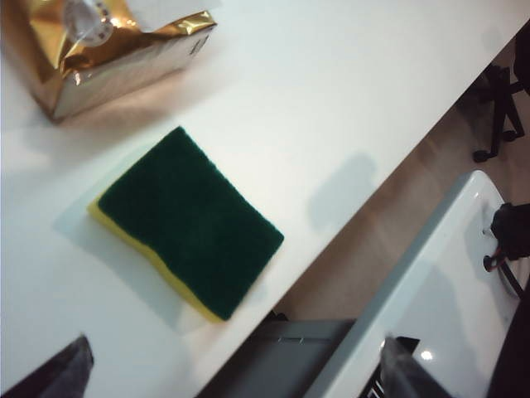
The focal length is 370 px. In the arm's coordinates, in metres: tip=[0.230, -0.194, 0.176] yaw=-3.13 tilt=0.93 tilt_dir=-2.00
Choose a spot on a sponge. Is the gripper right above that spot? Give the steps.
Sponge: at (174, 207)
Going straight down, the gripper lands at: (124, 329)
Gap right in the image ~ 0.012 m
Gap up in the image ~ 0.068 m
Image right, in the arm's axes = (cos(yaw), sin(yaw)) = (cos(-3.13), sin(-3.13)) = (-1.000, -0.012)
Image up, in the arm's axes = (-sin(yaw), cos(yaw)) = (0.012, -1.000)
Move = gap right * image right + gap up * image up = 0.012 * (-1.000, -0.012) + 0.068 * (0.012, -1.000) = (-0.011, -0.068) m
Goal = tip + move = (0.230, -0.194) + (-0.011, -0.068) = (0.219, -0.262) m
Length of the move = sqrt((-0.011)**2 + (-0.068)**2) = 0.069 m
Lined up (within 0.02 m)? 0.069 >= 0.02, so no
